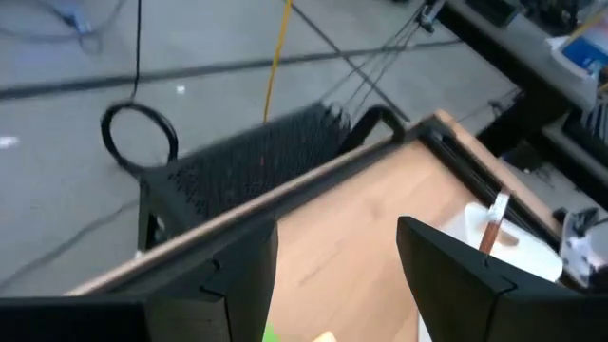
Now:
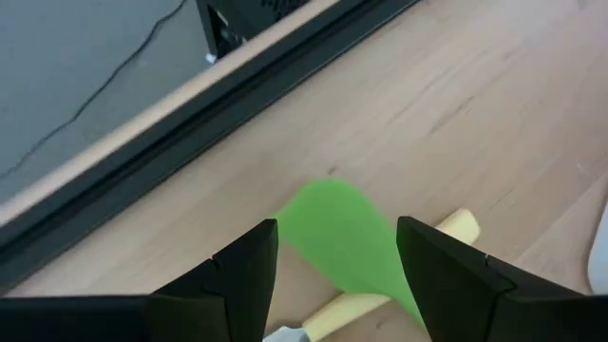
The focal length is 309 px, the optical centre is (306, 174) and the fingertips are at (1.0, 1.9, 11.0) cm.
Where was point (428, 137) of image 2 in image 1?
[296, 291]
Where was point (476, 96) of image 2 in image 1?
[322, 267]
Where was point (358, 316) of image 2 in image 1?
out of view
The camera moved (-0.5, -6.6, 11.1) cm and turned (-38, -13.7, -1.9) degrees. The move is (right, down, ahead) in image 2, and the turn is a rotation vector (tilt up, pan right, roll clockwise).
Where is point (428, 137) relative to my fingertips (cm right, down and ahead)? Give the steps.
In image 1: (296, 291)
Lens distortion: small
Without the rotation = (296, 291) rotated by (38, 13.7, 1.9) degrees = (373, 78)
Shift in y = 78 - 137 = -59 px
Pixels from centre = 78 - 174 = -96 px
Depth = (focal length · move down - pixels from centre · move ahead) / shift = (309 · (-6.6) - (-96) · 11.1) / (-59) = (-2039.4 - (-1065.6)) / (-59) = -973.8 / (-59) = 16.5 cm
Right of the camera = (x - centre x) · depth / focal length = (428 - 306) · 16.5 / 309 = 6.5 cm
Down from the camera = (y - centre y) · depth / focal length = (137 - 174) · 16.5 / 309 = -2.0 cm
Offset = (right, down, depth) - fingertips = (6.5, -2.0, 16.5) - (1.0, 1.9, 11.0) = (5.5, -3.9, 5.5) cm
Between the fingers? no
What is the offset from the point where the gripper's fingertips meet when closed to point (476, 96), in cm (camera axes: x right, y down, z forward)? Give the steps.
In image 1: (322, 267)
Lens distortion: small
Without the rotation = (322, 267) rotated by (38, 13.7, 1.9) degrees = (403, 54)
Shift in x = 403 - 476 = -73 px
Pixels from centre = 403 - 306 = 97 px
Depth = (focal length · move right - pixels from centre · move ahead) / shift = (309 · (-0.5) - 97 · 11.1) / (-73) = (-154.5 - 1076.7) / (-73) = -1231.2 / (-73) = 16.9 cm
Right of the camera = (x - centre x) · depth / focal length = (476 - 306) · 16.9 / 309 = 9.3 cm
Down from the camera = (y - centre y) · depth / focal length = (96 - 174) · 16.9 / 309 = -4.3 cm
Offset = (right, down, depth) - fingertips = (9.3, -4.3, 16.9) - (1.0, 1.9, 11.0) = (8.3, -6.2, 5.9) cm
Between the fingers? no
